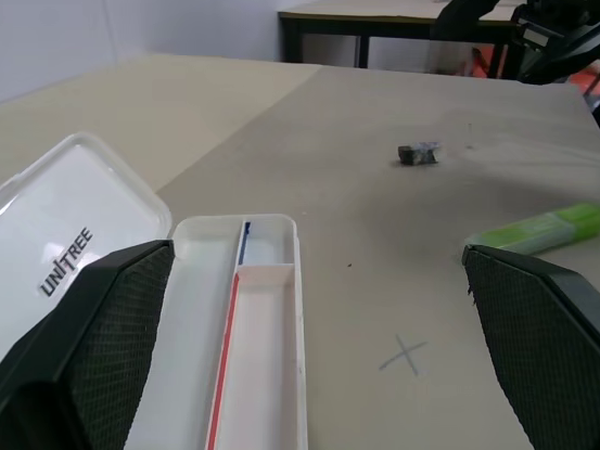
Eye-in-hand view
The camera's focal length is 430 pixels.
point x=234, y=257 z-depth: 0.28 meters.
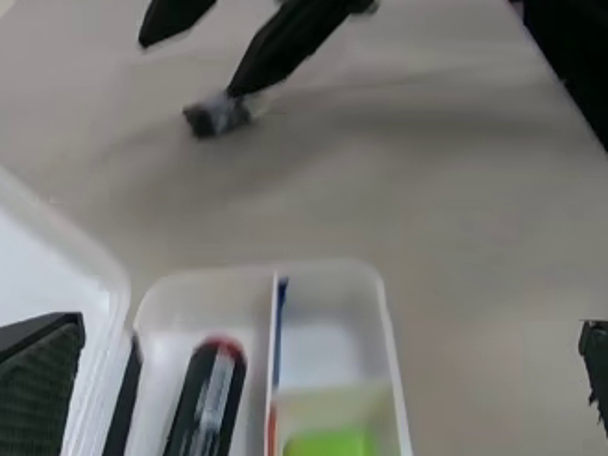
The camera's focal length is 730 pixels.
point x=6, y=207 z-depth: 0.25 meters.
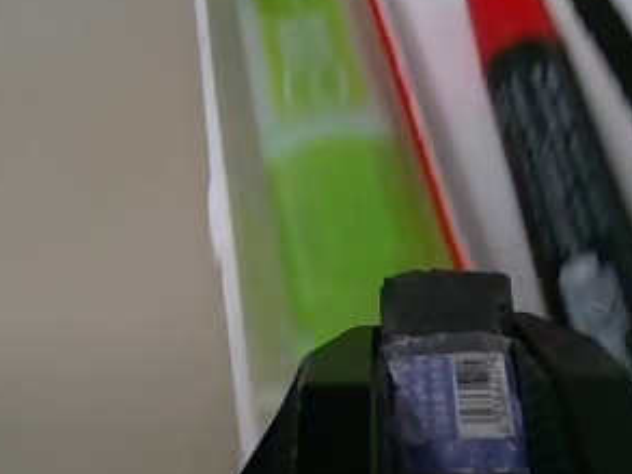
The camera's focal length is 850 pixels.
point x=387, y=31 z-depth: 0.20 meters.
